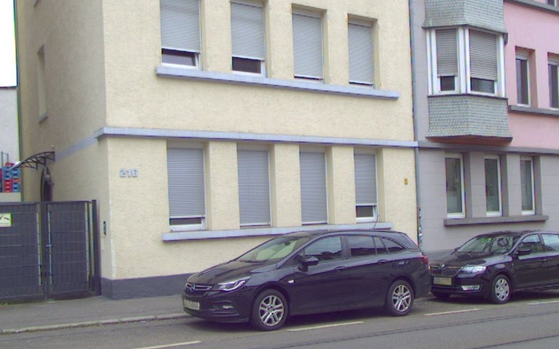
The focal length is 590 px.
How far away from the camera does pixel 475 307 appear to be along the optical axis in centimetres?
1060

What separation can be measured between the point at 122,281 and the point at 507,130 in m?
13.0

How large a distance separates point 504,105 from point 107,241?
42.8 ft

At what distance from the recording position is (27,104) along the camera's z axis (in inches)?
708

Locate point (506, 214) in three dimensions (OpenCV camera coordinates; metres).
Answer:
(6.87, 1.20, 18.20)

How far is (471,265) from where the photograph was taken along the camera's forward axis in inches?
473

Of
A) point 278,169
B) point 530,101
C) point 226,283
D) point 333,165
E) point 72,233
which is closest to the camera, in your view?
point 226,283

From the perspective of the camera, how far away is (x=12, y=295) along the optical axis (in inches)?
441

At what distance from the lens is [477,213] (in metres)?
17.4

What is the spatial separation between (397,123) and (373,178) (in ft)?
5.22

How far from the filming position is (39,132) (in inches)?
651

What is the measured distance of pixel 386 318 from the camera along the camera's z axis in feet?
30.8

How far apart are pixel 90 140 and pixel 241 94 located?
3462 millimetres

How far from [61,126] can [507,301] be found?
35.3ft

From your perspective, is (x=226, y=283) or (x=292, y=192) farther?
(x=292, y=192)

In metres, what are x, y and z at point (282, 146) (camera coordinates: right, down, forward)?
(0.06, -0.61, 13.92)

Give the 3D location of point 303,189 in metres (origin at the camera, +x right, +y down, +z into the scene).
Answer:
(0.57, 0.35, 14.42)

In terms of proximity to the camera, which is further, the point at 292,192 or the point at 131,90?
the point at 292,192

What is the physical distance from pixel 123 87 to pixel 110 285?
3805 millimetres

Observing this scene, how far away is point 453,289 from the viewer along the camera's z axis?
1198 cm

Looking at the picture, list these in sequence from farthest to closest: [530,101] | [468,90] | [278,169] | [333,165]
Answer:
[530,101] → [468,90] → [333,165] → [278,169]

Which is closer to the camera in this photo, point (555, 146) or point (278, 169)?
point (278, 169)

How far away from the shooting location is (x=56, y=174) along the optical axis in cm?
1502
